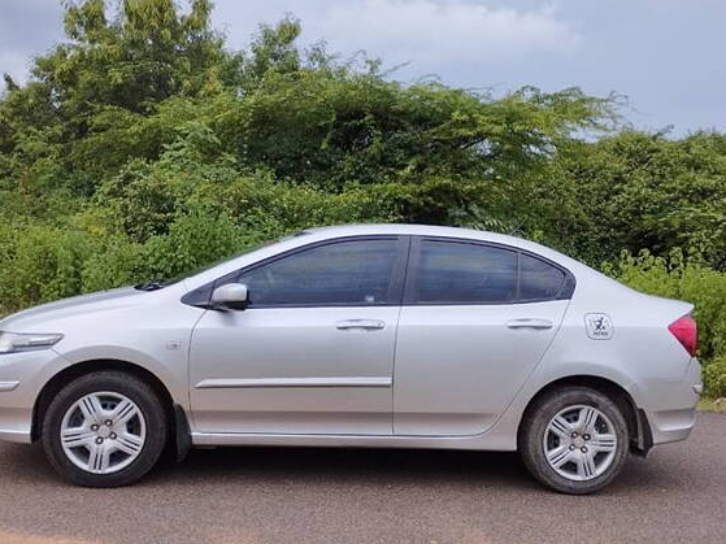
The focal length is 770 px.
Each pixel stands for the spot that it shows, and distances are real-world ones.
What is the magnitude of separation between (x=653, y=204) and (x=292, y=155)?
235 inches

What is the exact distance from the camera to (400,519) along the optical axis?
163 inches

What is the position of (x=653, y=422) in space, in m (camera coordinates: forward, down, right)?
(4.59, 0.89, 1.73)

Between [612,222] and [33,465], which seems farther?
[612,222]

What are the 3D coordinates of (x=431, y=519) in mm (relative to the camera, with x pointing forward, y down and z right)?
(4169, 1345, 373)

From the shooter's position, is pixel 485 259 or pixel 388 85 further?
pixel 388 85

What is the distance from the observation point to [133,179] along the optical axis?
12.0 m

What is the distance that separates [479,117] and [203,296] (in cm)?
717

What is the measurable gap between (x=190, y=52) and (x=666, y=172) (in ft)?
32.4

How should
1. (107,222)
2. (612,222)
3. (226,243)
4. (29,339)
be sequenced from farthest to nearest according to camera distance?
(612,222) > (107,222) > (226,243) > (29,339)

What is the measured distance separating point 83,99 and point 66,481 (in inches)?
503

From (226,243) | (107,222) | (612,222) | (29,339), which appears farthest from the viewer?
(612,222)

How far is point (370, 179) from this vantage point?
11419mm

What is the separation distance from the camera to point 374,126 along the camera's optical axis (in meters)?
11.6

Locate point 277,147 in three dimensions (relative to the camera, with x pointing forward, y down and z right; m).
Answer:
(11.96, -1.95, -1.34)

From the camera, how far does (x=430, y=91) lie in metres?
11.2

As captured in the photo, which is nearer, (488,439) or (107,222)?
(488,439)

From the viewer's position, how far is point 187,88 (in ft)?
49.3

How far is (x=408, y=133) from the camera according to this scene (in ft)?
37.5

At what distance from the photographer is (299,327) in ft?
14.7

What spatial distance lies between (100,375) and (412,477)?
200 centimetres

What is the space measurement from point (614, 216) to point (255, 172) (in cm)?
604

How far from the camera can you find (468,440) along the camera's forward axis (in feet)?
15.1
